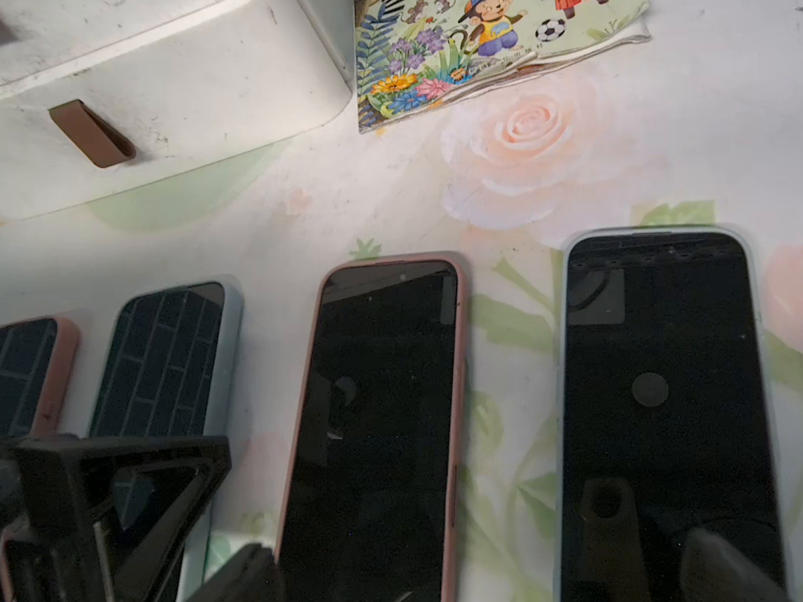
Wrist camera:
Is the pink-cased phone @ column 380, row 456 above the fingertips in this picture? Yep.
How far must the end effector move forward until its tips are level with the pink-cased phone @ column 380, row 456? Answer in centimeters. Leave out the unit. 8.5
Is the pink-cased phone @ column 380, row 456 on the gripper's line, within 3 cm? Nope.
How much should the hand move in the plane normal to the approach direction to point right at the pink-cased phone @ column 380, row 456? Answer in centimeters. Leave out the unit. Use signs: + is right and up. -3.8, -6.0
